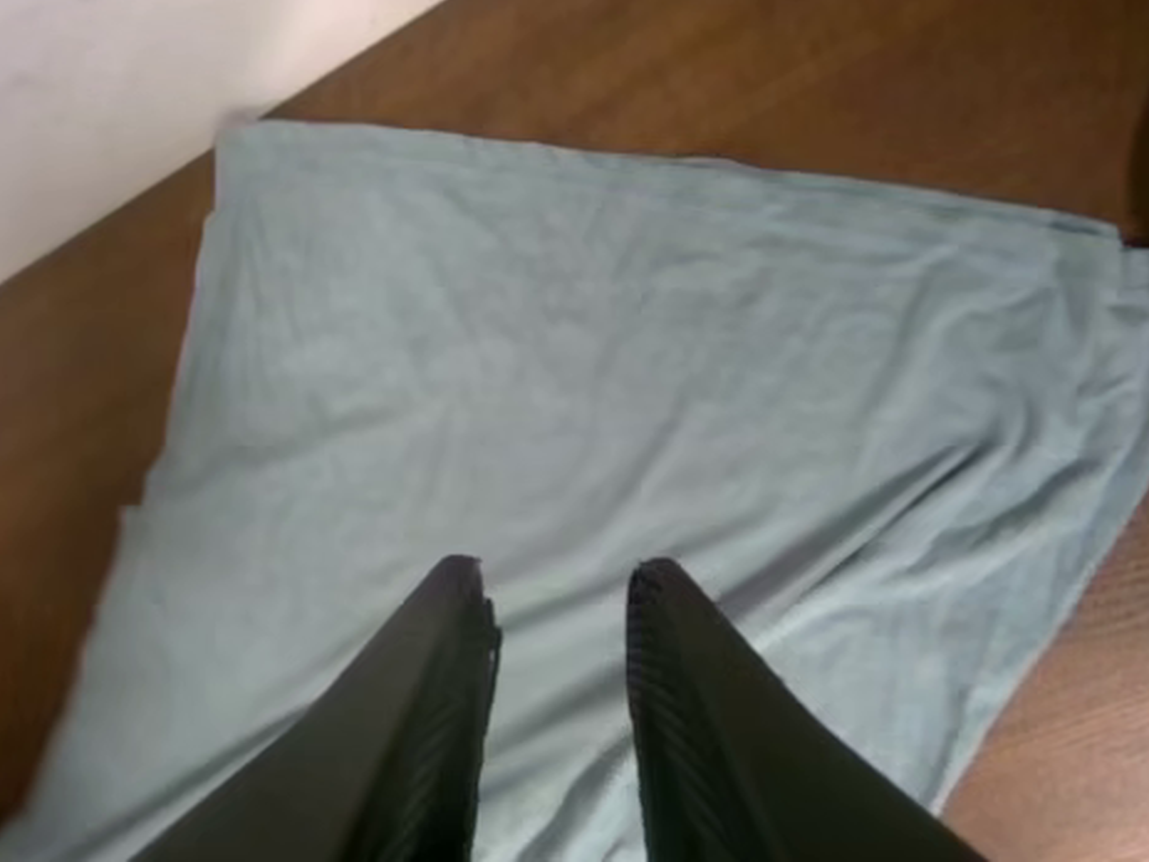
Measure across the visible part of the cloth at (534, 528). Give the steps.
True size ~ 46.2 cm
Opposite edges: (146, 490), (1083, 582)
Size in the image = sqrt((1083 - 146)**2 + (582 - 490)**2) = 942 px
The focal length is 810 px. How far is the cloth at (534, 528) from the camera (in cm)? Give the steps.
Depth = focal length * true size / size in the image = 810 * 46.2 / 942 = 39.7 cm
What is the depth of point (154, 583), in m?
0.440
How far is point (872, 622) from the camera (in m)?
0.345
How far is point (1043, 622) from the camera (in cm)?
32.8
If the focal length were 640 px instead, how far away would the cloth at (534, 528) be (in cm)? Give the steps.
Depth = focal length * true size / size in the image = 640 * 46.2 / 942 = 31.4 cm
